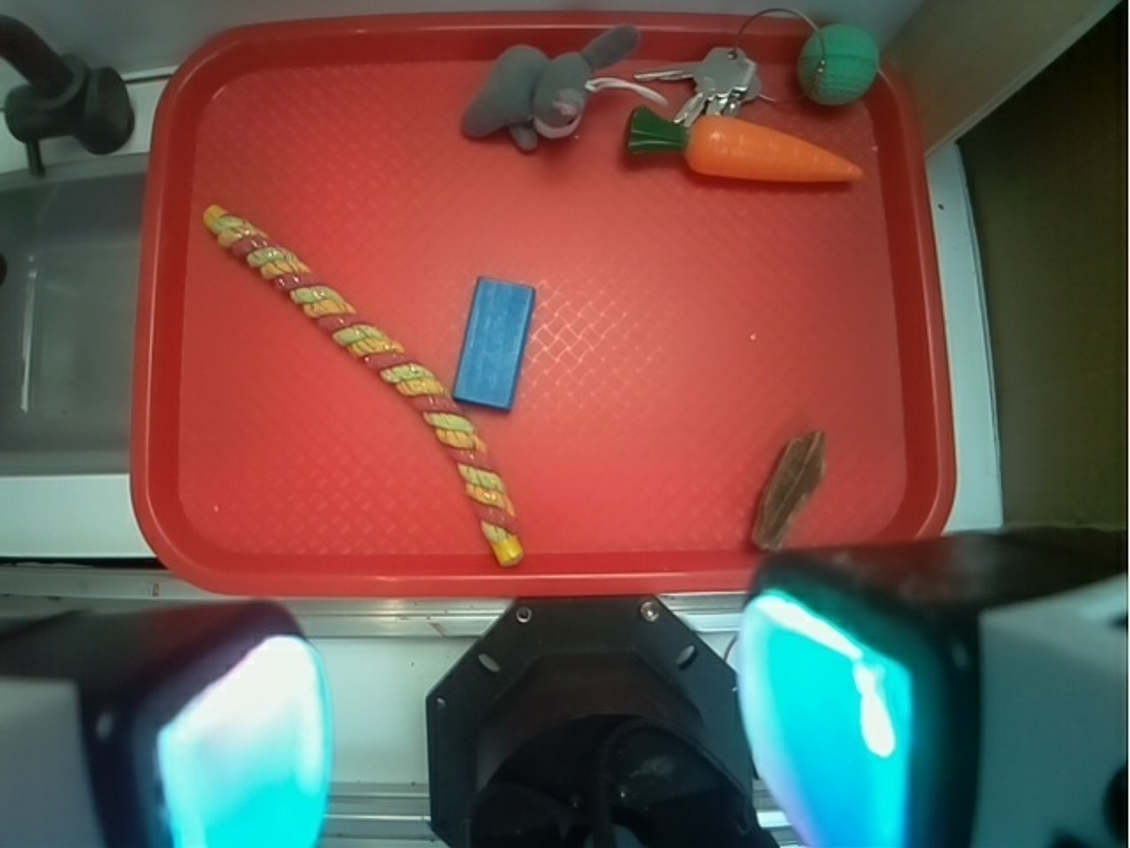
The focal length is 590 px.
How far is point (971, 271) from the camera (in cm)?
31.1
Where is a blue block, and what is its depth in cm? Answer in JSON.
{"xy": [497, 345], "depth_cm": 28.7}
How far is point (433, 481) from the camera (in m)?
0.293
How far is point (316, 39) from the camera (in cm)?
29.7
